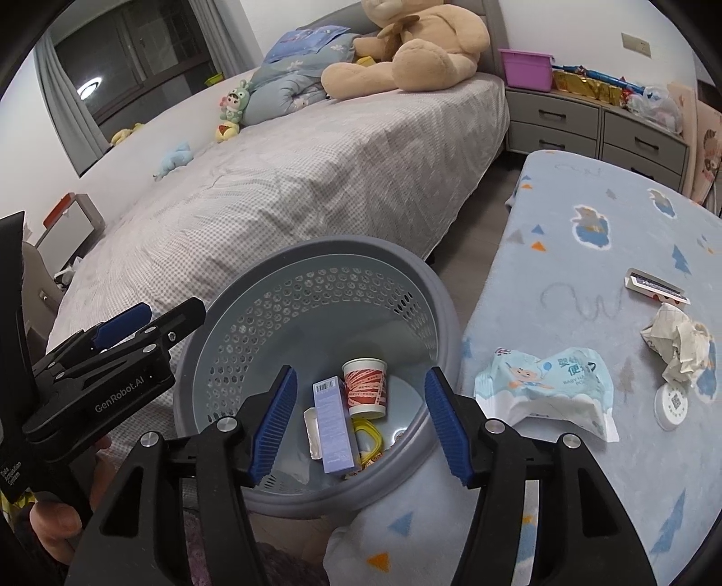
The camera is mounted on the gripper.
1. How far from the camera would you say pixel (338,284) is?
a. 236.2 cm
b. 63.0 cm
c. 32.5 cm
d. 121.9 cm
c.
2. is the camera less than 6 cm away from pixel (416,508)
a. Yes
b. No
b.
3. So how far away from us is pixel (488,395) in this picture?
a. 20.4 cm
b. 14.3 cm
b.
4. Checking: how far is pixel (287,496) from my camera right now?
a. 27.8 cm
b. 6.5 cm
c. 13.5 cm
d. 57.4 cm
c.
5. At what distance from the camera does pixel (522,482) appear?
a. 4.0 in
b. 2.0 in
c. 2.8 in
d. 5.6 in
b.
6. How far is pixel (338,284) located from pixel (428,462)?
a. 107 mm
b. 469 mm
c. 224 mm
c.
